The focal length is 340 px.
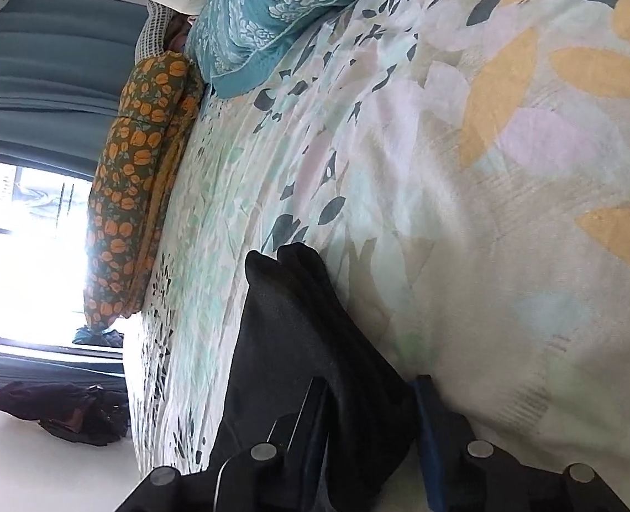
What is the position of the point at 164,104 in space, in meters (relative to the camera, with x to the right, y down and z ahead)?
(-0.458, -0.454, 0.873)

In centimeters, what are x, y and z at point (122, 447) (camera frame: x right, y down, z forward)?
(-179.2, 157.4, 231.3)

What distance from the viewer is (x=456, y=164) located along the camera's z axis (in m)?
0.102

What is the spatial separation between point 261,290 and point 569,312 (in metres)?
0.127

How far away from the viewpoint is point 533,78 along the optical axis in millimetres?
78

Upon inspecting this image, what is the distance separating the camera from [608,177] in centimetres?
5.7

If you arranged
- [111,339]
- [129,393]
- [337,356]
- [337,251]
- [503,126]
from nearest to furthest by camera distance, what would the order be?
[503,126], [337,356], [337,251], [129,393], [111,339]

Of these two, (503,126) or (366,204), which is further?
(366,204)

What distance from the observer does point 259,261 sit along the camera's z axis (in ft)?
0.544

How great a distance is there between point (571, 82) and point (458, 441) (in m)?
0.104

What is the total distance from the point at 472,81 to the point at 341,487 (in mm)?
149

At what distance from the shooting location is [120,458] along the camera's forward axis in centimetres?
219.0

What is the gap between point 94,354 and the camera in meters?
2.719

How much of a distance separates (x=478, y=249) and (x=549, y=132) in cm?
4.0

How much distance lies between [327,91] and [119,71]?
242.7cm

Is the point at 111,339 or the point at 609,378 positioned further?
the point at 111,339

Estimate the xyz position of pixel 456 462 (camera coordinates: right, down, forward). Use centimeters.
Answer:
(3.2, 4.8, 6.3)

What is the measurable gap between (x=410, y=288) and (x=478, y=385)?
0.136 ft

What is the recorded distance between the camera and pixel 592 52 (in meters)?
0.059

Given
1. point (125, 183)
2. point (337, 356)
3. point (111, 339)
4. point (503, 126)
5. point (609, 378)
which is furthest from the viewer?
point (111, 339)

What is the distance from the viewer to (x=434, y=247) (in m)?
0.105

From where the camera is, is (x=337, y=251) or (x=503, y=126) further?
(x=337, y=251)

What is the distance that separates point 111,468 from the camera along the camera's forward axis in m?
2.046
